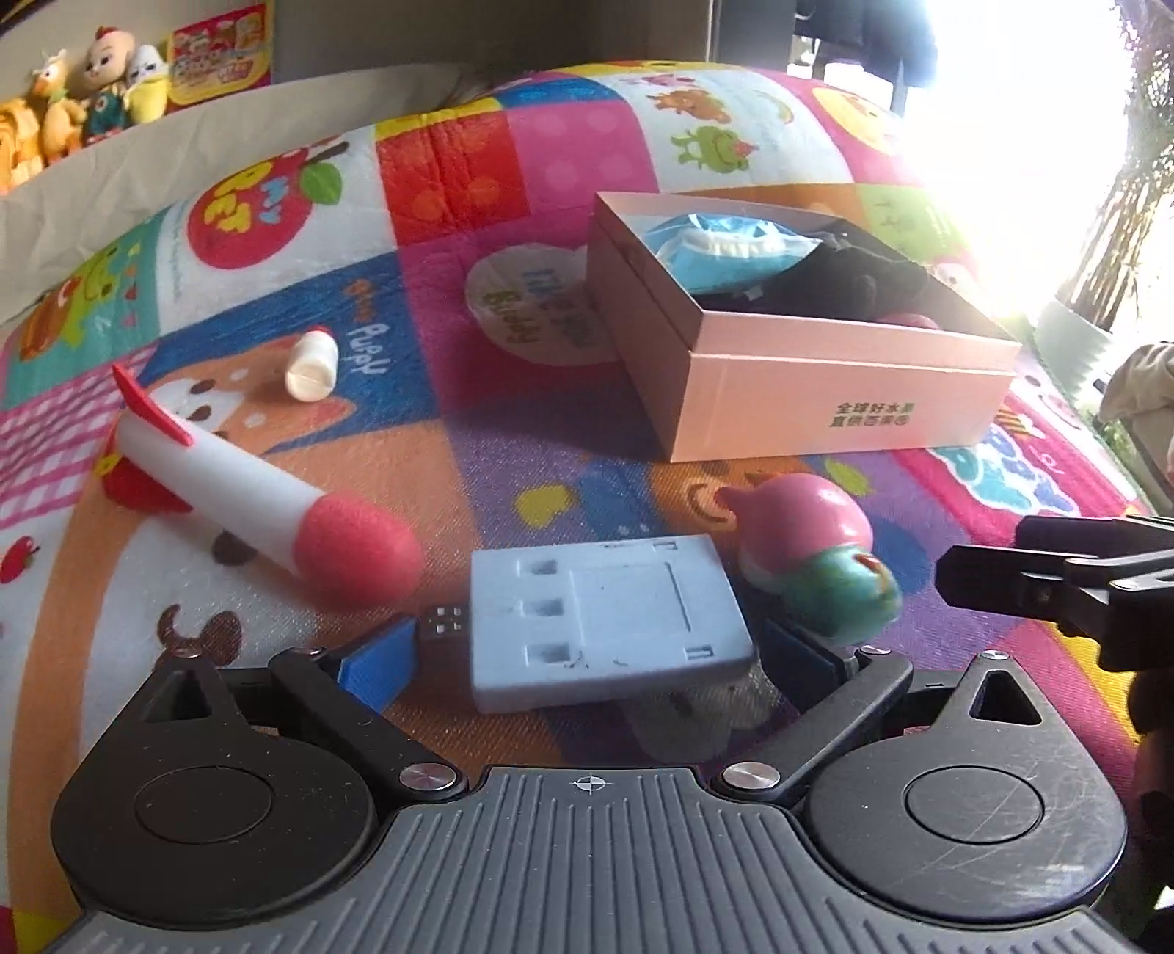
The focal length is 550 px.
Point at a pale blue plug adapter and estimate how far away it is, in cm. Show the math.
Location: (610, 621)
Opposite edges: (466, 635), (738, 605)
Span in pixels = sqrt((738 - 466)^2 + (635 - 605)^2) = 274 px
Actual span ≈ 7.0 cm
Depth = focal length * actual span / span in pixels = 550 * 7.0 / 274 = 14.1 cm
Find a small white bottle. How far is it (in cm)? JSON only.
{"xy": [312, 364], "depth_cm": 23.4}
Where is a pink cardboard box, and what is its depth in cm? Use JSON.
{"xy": [830, 397], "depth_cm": 21.6}
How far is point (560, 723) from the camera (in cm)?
14.0
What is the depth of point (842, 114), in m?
0.43
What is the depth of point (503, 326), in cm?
31.5
